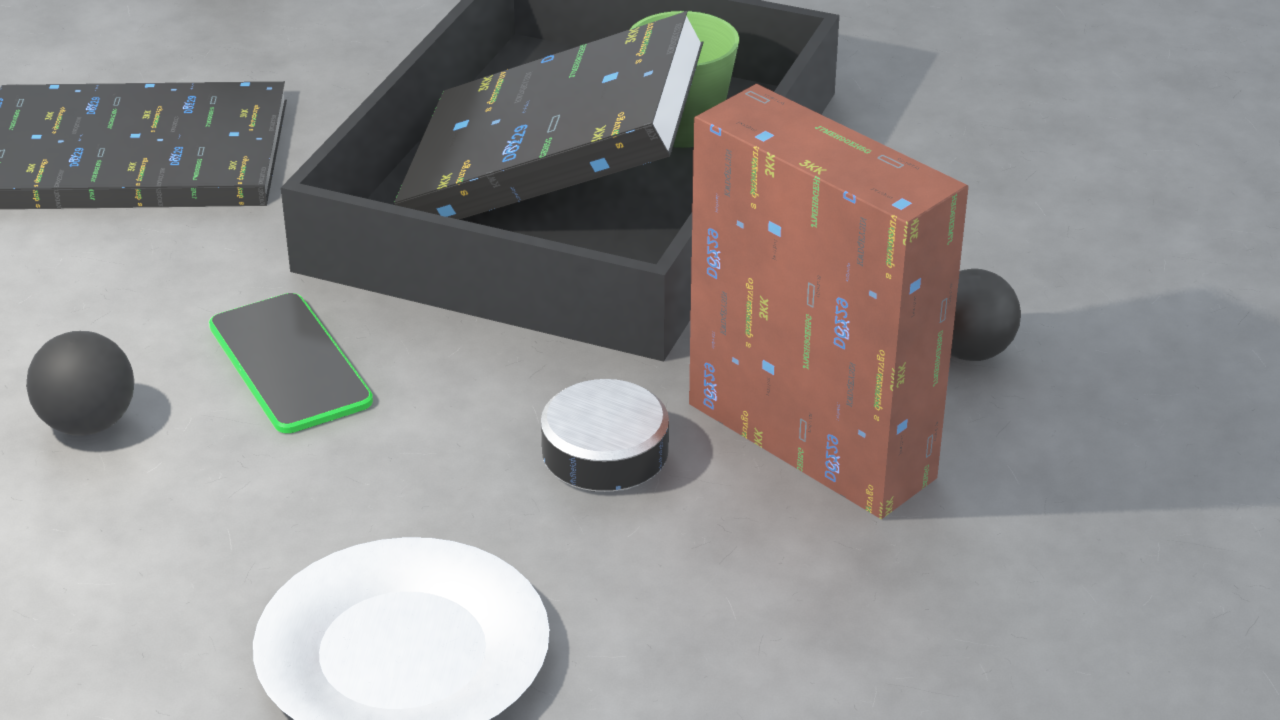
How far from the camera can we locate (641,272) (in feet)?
5.08

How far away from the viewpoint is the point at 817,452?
1471mm

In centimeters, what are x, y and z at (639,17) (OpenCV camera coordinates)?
(0.0, -29.1, 190.2)

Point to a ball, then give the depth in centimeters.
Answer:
[80,383], 147.6 centimeters

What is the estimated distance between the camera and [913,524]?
1451 mm

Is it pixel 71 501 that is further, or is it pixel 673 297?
pixel 673 297

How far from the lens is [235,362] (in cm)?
157.6

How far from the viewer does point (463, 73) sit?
1.87 metres

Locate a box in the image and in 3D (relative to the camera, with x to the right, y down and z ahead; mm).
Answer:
[823, 295], at (114, -40, 1396)

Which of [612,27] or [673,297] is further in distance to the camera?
[612,27]

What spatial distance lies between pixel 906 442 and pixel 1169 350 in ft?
0.90

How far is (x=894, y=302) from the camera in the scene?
4.437 ft

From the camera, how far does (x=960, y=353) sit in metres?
1.57

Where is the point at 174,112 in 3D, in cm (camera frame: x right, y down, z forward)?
(-37.9, -20.2, 182.4)

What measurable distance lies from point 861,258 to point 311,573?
0.39 m

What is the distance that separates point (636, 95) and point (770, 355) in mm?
282

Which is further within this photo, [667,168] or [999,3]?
[999,3]

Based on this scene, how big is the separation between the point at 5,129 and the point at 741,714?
0.85 m

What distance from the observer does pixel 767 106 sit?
4.655 ft
